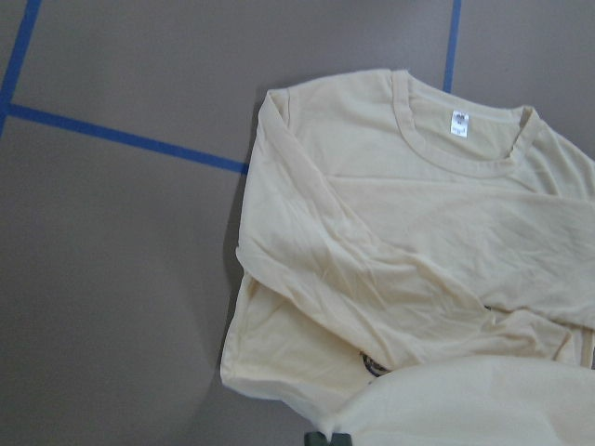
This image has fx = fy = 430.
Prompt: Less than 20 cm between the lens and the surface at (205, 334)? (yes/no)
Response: no

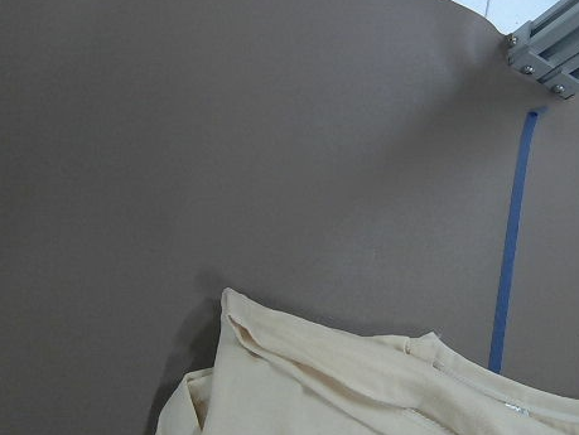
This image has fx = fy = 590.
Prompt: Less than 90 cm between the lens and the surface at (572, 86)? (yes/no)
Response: yes

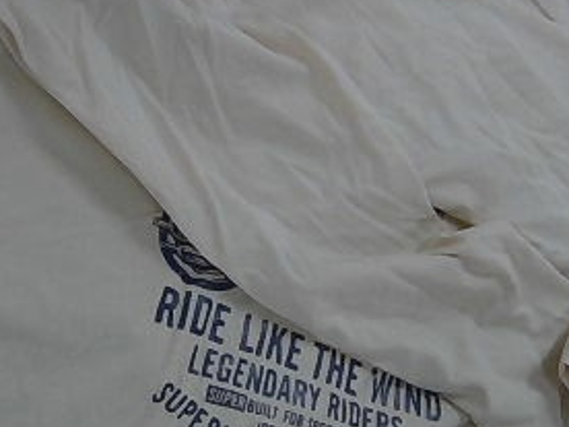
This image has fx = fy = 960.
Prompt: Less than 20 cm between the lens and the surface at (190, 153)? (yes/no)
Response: no

